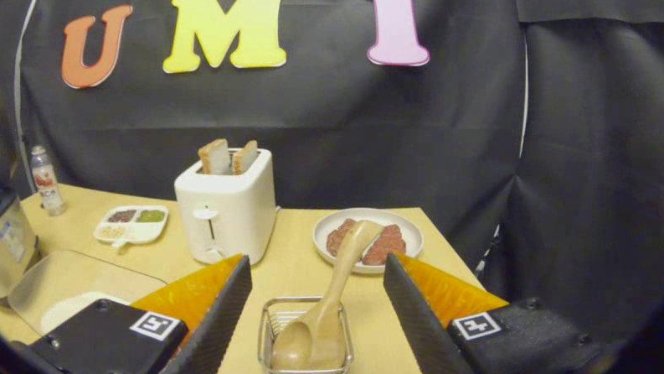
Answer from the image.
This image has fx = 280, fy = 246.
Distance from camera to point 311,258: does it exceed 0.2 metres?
Yes.
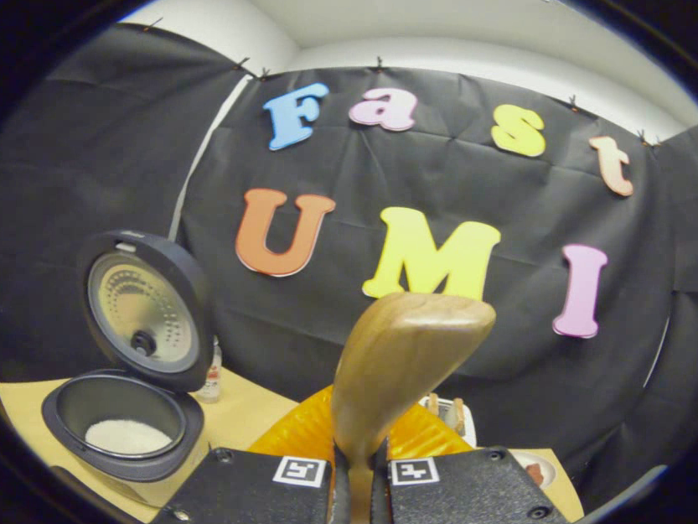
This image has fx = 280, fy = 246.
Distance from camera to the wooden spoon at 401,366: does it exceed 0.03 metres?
Yes.
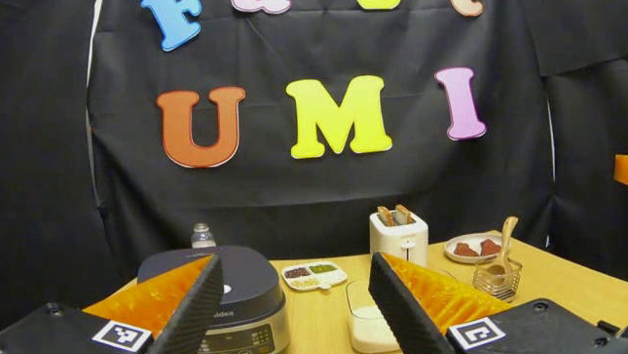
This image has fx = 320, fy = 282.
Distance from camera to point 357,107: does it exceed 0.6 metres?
Yes.
